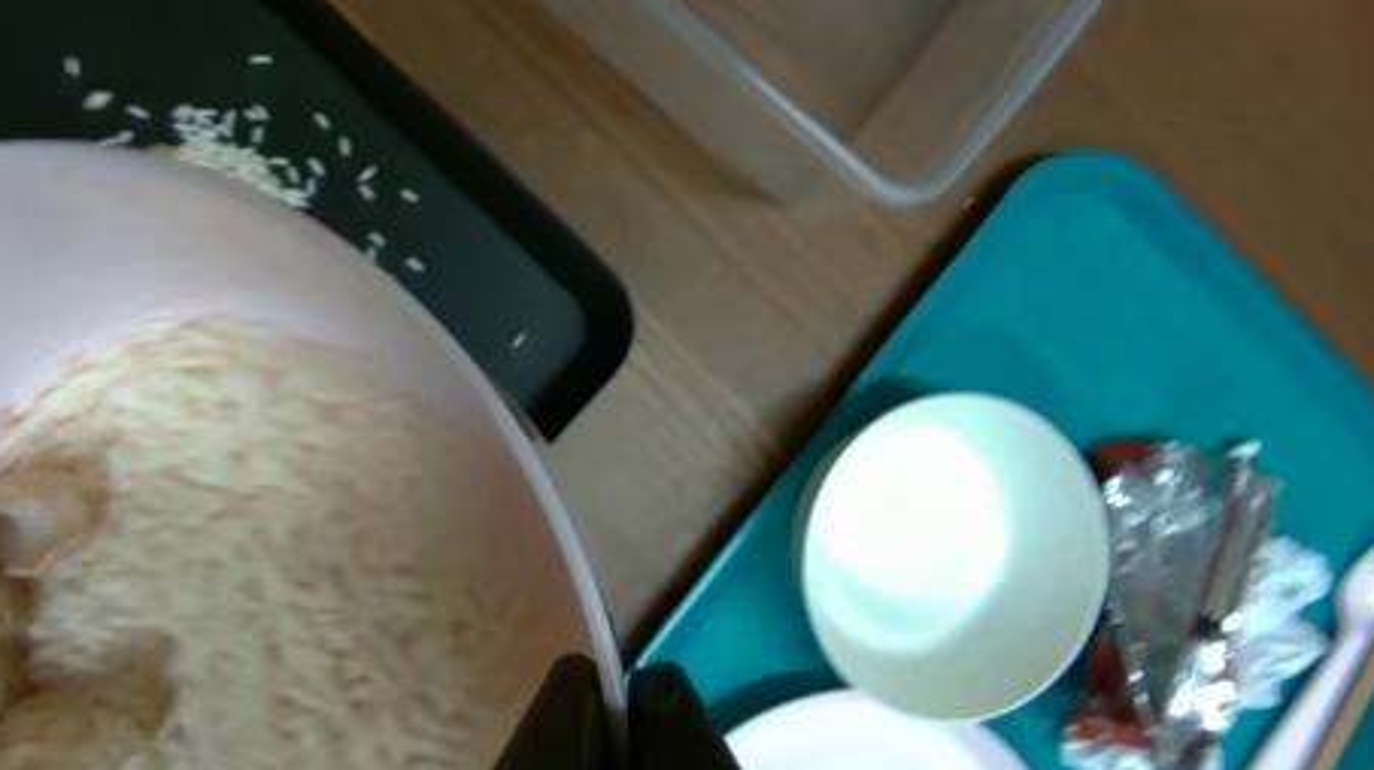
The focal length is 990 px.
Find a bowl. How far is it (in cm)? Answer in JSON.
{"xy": [956, 519], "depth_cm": 39.6}
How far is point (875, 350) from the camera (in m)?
0.403
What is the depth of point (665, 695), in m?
0.082
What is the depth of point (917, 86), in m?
0.395
